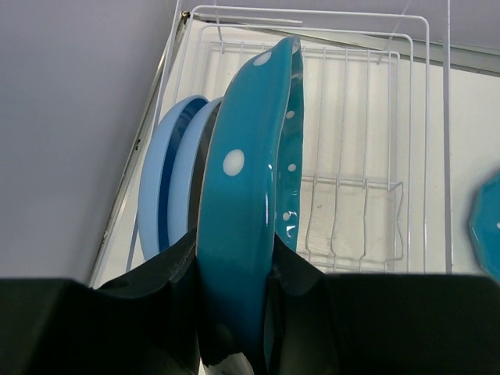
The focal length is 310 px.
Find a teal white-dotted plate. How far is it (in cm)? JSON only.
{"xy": [254, 162], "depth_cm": 8.8}
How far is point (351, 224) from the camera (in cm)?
40.0
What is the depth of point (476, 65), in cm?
43.5
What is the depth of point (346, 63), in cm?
44.6
